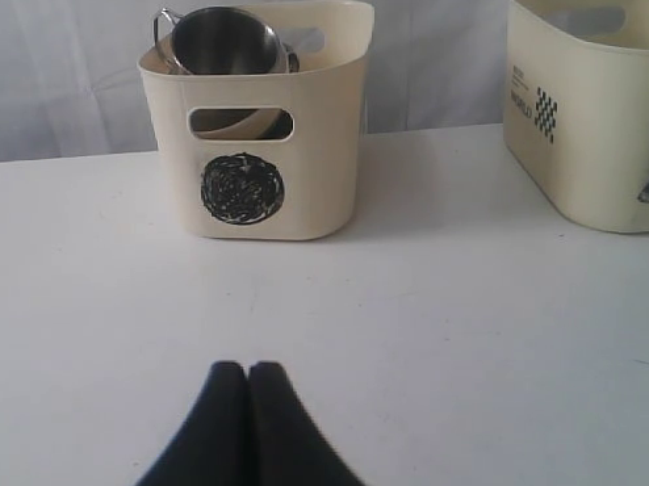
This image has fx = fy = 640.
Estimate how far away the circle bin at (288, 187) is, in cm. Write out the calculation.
Actual span ≈ 15.8 cm
Opposite edges: (151, 115), (359, 122)
Apparent span = √((359 - 151)² + (122 - 115)²) = 208 px
Depth = focal length · actual span / apparent span = 640 · 15.8 / 208 = 48.6 cm
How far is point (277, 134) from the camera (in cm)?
48.2
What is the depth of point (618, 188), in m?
0.46
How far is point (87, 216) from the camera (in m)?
0.60
